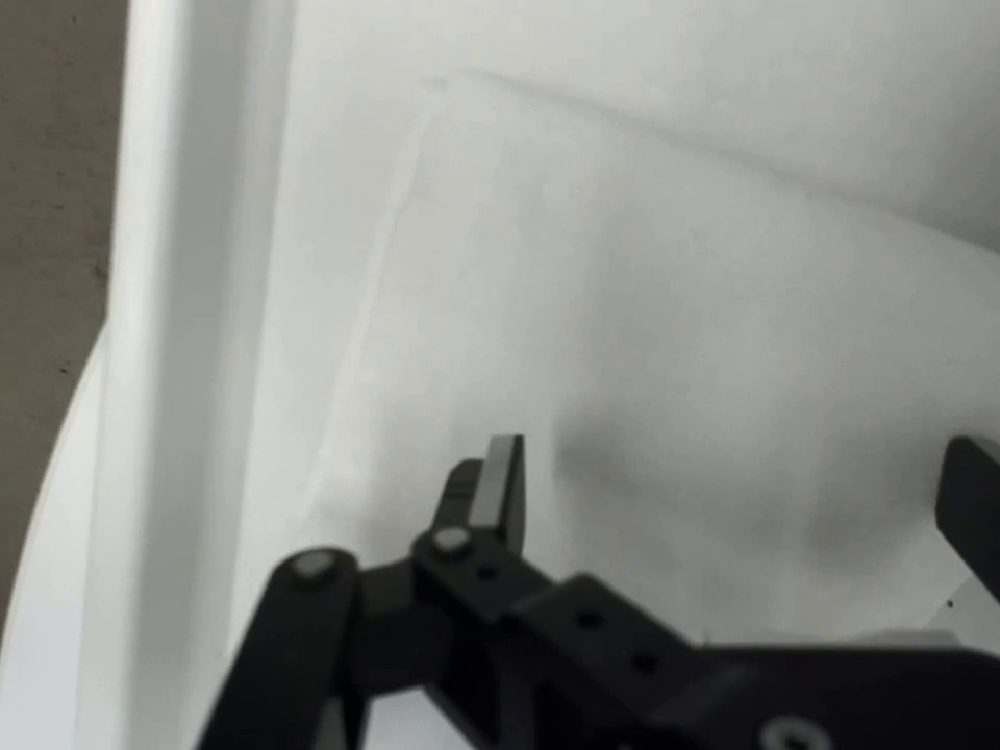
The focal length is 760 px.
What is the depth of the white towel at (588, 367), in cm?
17.0
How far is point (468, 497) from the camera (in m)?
0.137
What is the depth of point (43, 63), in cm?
84.2
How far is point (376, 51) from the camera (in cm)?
18.4
